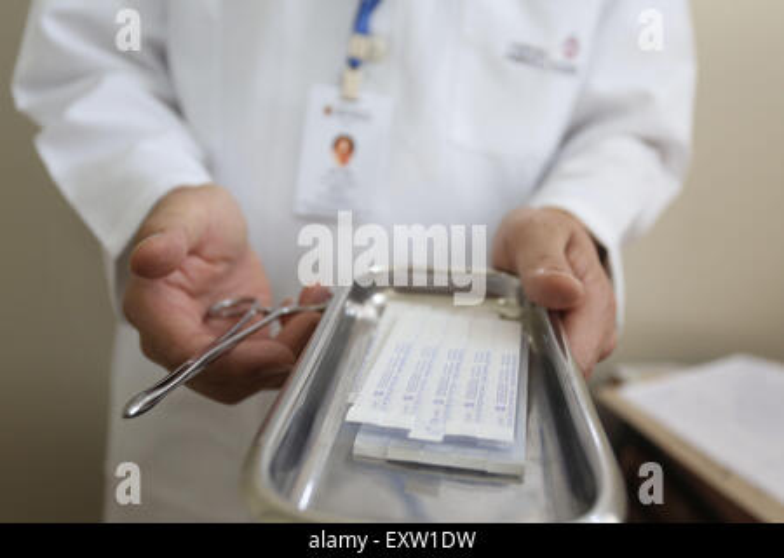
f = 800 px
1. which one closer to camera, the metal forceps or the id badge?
That would be the metal forceps.
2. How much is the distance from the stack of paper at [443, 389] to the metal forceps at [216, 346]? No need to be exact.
The distance is about 14 cm.
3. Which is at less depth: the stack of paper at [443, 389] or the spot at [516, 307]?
Looks like the stack of paper at [443, 389].
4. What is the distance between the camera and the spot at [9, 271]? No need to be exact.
Estimated at 86 cm.
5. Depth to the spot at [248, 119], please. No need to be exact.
It's about 64 cm away.
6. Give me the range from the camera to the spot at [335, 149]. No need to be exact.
Around 64 cm.
